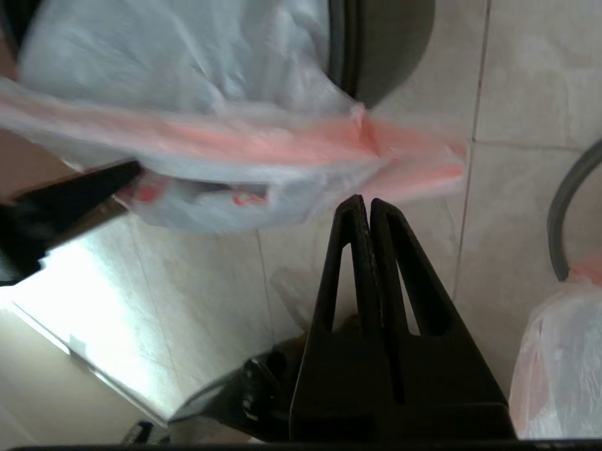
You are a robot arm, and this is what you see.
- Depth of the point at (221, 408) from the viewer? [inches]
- 18.1 inches
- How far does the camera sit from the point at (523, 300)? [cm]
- 46.4 centimetres
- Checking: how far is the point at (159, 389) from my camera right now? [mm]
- 1086 millimetres
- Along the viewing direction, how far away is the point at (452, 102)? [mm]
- 406 millimetres
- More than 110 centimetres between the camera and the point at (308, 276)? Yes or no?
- no
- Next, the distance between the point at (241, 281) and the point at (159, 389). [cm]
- 56.4 centimetres
